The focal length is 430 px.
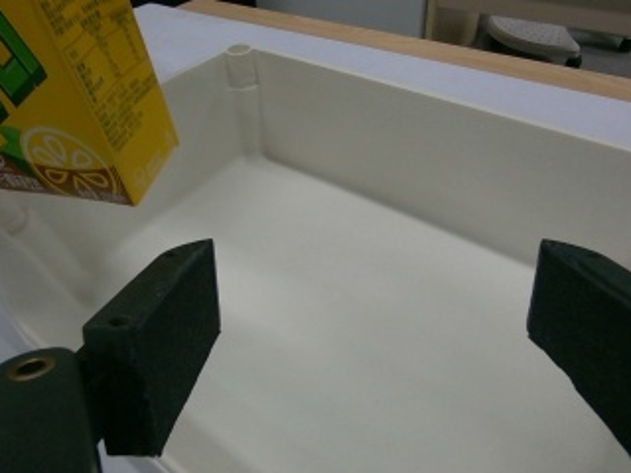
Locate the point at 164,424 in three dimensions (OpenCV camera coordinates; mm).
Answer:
(-25, 32, 73)

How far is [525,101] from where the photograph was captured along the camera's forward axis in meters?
0.37

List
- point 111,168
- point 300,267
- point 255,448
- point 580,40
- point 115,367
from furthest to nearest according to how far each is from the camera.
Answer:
point 580,40, point 300,267, point 255,448, point 111,168, point 115,367

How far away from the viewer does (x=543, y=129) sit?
20.0cm

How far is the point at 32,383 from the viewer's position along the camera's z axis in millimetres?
61

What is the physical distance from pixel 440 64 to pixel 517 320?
30.6 centimetres

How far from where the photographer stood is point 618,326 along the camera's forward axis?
0.228 feet

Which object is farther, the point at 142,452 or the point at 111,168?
the point at 111,168

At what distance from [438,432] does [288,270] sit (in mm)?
116

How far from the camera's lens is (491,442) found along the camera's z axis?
0.574 ft

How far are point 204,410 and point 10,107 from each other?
0.458ft

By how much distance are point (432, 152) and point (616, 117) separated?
21.3 centimetres

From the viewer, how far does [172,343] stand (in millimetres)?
77

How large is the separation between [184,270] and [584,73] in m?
0.49

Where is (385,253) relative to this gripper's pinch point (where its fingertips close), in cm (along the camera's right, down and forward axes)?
(2.8, 0.1, 14.2)

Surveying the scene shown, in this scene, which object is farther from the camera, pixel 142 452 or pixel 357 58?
pixel 357 58

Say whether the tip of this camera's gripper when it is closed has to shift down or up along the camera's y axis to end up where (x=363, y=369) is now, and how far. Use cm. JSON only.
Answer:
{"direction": "down", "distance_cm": 5.5}

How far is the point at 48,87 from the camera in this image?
0.423ft

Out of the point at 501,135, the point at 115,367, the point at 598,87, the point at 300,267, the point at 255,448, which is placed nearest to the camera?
the point at 115,367

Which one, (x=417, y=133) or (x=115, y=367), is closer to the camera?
(x=115, y=367)

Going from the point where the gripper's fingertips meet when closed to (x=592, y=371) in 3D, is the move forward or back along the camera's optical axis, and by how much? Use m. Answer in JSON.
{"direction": "back", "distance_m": 0.036}

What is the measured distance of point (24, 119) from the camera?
0.461ft

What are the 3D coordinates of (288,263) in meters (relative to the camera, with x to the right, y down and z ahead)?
(-0.015, 0.016, 0.254)

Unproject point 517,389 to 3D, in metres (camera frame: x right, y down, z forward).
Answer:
(0.092, 0.070, 0.190)

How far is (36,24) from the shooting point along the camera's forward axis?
117 millimetres

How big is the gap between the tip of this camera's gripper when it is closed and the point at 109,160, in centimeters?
9.3

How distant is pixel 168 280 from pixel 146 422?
2.4 centimetres
